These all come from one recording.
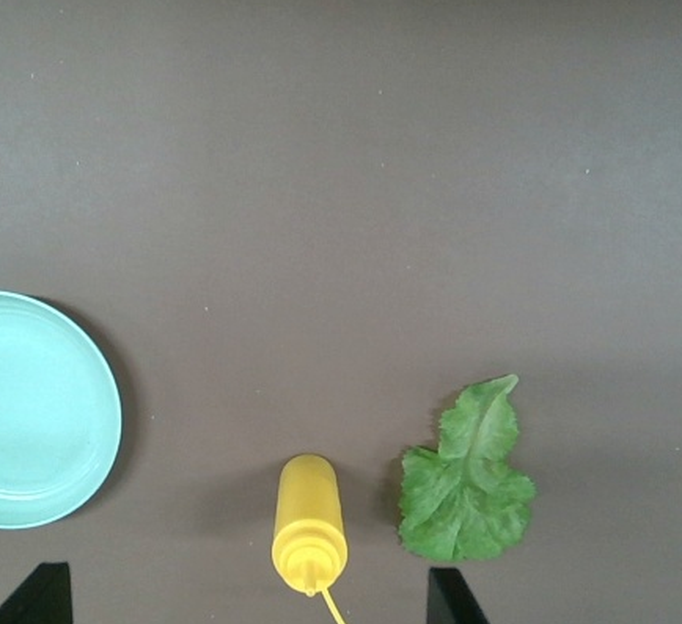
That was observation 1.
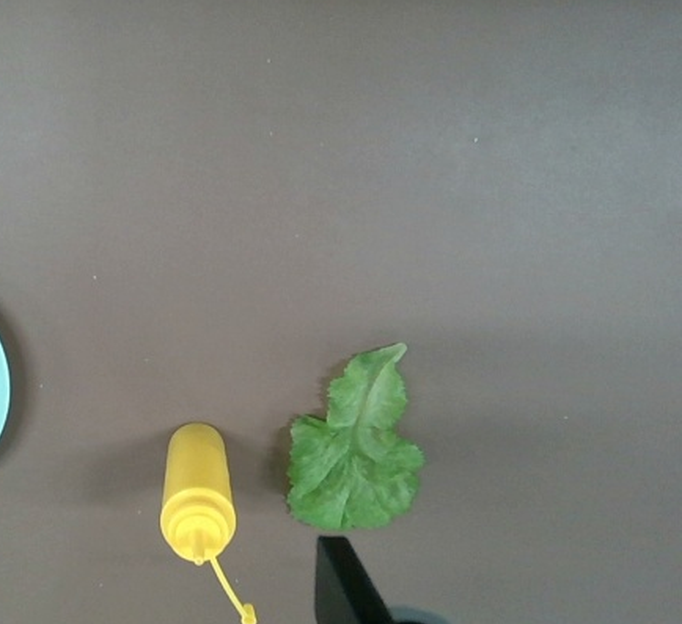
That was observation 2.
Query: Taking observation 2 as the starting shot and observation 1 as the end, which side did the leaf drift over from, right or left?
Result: Left.
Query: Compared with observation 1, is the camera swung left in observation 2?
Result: No.
